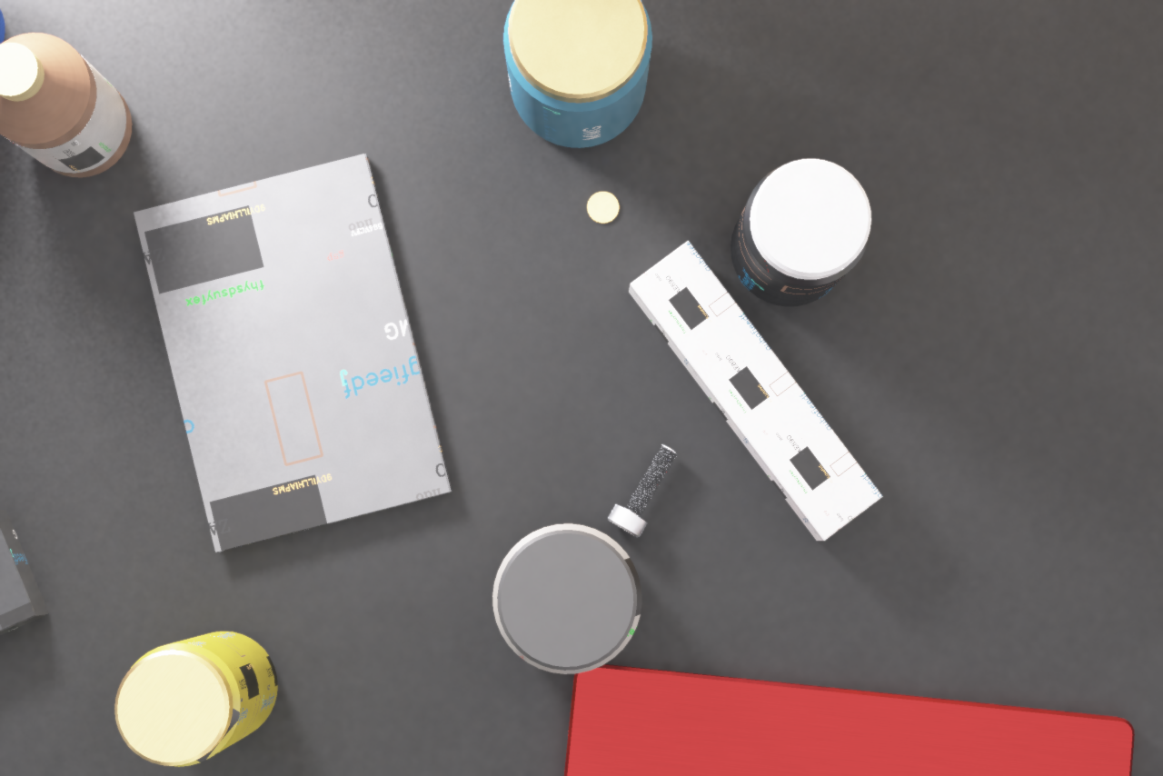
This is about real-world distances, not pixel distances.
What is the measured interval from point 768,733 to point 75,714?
1.398ft

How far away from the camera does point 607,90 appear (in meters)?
1.032

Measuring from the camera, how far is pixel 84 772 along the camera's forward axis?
112.1cm

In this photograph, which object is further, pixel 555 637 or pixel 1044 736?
pixel 1044 736

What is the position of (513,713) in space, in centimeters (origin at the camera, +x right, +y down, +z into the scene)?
(-4.2, 20.1, 112.5)

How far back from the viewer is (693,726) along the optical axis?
1112 millimetres

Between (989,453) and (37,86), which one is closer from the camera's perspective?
(37,86)

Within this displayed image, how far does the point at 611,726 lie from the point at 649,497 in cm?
14.1

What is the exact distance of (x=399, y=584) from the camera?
44.53 inches

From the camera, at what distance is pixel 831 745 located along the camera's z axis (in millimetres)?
1112

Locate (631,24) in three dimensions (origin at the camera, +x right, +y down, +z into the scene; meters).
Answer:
(0.028, -0.206, 1.034)

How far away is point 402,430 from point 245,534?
0.115 metres

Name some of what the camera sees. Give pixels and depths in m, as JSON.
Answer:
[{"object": "box", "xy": [754, 392], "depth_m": 1.103}, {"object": "jar", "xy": [195, 698], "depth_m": 0.977}]

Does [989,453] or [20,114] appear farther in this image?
[989,453]

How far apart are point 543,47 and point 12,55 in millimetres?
296

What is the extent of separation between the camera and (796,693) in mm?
1114

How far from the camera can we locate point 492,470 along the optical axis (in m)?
1.137

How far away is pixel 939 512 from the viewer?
1135mm
